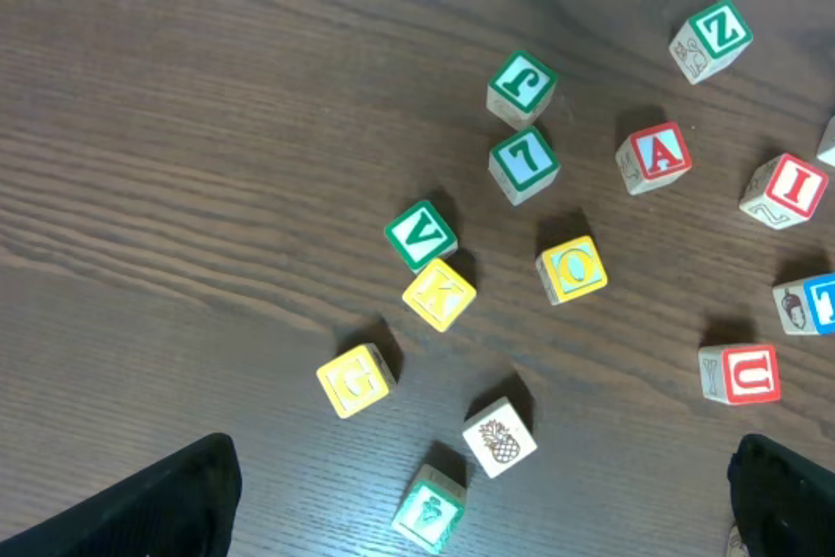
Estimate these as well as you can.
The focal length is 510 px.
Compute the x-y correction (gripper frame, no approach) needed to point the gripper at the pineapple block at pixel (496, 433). The alignment correction needed for the pineapple block at pixel (496, 433) in the gripper's own frame is 0.4 inches right and 4.7 inches down.
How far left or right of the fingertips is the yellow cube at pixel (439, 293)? The left/right displacement of the yellow cube at pixel (439, 293) relative to the tool tip is 0.9 inches left.
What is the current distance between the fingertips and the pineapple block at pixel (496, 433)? The pineapple block at pixel (496, 433) is located 7.2 inches from the end effector's fingertips.
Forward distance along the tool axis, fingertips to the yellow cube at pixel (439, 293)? Looking down the gripper's axis, the fingertips are behind the yellow cube at pixel (439, 293) by 7.0 inches.
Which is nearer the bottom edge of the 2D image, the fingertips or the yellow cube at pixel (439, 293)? The fingertips are closer to the bottom edge than the yellow cube at pixel (439, 293).
